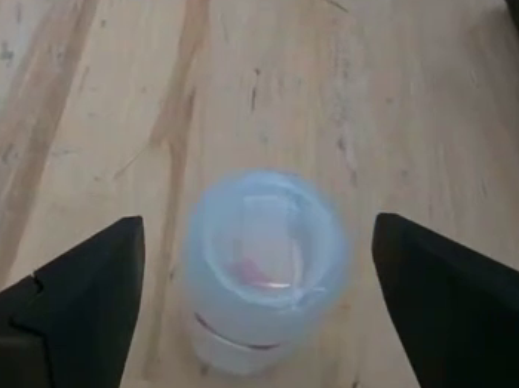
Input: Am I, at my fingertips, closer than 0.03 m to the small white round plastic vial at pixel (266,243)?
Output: Yes.
